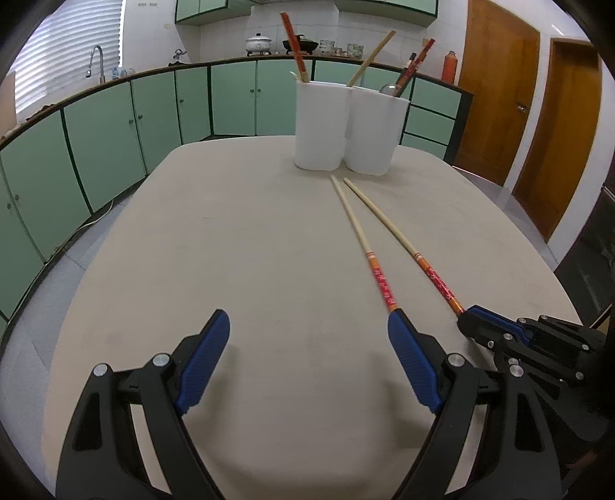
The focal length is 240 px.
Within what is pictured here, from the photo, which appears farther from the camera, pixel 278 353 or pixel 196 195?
pixel 196 195

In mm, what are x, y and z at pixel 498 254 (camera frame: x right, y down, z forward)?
(229, 3, 217)

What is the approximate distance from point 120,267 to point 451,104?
1968 mm

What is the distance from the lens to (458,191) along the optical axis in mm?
324

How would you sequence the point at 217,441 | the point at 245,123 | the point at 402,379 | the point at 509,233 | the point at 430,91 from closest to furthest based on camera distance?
the point at 217,441 < the point at 402,379 < the point at 509,233 < the point at 430,91 < the point at 245,123

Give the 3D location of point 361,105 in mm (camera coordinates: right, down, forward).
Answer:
(67, -185, 253)

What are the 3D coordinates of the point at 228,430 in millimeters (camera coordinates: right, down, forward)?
(-43, 95, 94)

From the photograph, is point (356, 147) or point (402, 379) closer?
point (402, 379)

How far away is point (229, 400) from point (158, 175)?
33.5 centimetres

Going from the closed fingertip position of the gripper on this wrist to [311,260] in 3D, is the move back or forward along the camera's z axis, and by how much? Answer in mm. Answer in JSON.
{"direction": "forward", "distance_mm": 60}

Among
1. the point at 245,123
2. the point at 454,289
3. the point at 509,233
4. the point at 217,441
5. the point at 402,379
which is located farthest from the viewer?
the point at 245,123

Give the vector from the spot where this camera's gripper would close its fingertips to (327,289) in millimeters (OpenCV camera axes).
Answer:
(14, -7, 40)

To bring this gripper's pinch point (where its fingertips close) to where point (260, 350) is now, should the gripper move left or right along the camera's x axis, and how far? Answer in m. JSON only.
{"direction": "left", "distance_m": 0.029}

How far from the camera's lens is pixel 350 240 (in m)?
0.21

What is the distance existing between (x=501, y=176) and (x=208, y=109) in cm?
311.2

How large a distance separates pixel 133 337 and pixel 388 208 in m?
0.28

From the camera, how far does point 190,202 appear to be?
0.797 feet

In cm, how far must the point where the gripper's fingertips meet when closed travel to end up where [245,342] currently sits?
4.5

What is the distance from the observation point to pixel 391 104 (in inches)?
9.71

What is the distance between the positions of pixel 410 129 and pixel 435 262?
172.7 centimetres

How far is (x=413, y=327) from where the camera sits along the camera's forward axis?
0.10 metres

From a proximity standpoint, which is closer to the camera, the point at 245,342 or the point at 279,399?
the point at 279,399

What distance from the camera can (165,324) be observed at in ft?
0.45

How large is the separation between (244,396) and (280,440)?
32mm

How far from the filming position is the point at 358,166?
32.1cm

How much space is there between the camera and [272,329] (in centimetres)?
14.4

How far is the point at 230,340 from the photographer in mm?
135
